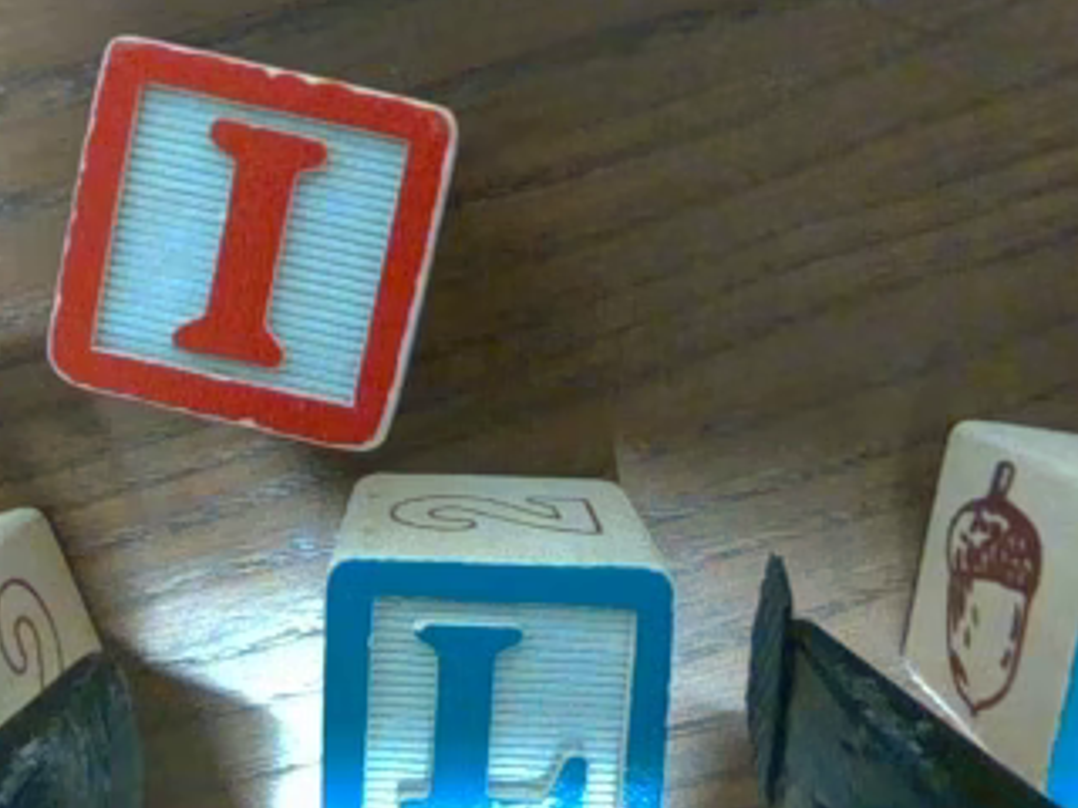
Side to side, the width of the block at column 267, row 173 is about 3.0 centimeters.
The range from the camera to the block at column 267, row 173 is 9.0 centimeters.
